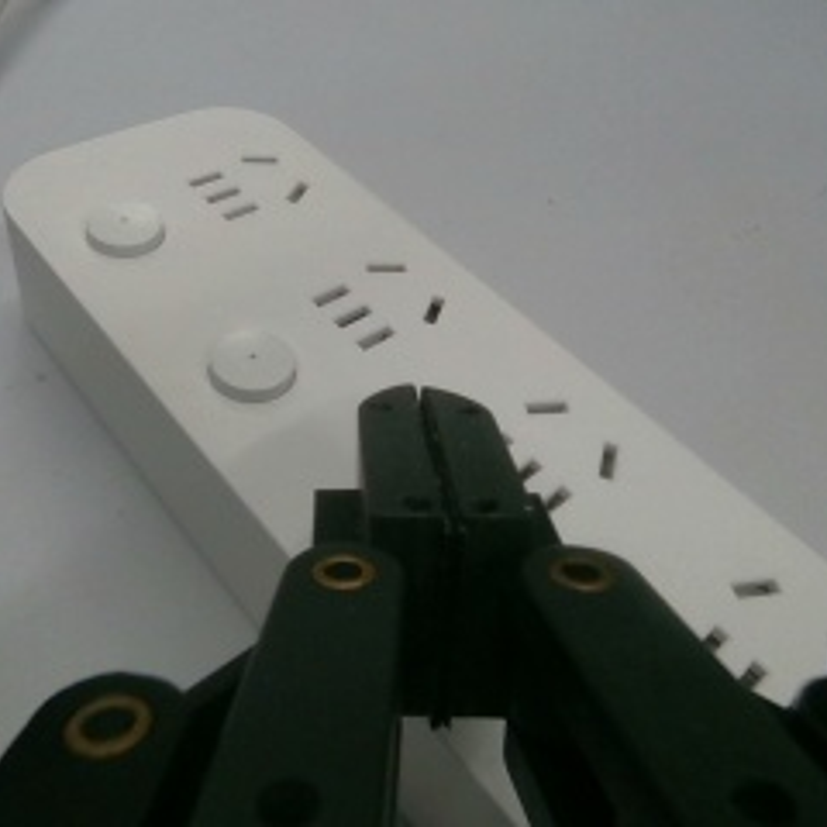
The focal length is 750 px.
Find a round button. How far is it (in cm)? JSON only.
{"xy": [253, 356], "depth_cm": 12.3}
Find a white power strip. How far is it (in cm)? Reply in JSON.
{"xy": [242, 298], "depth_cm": 13.4}
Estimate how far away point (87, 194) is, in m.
0.146
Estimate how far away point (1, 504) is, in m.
0.137
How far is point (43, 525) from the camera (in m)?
0.135
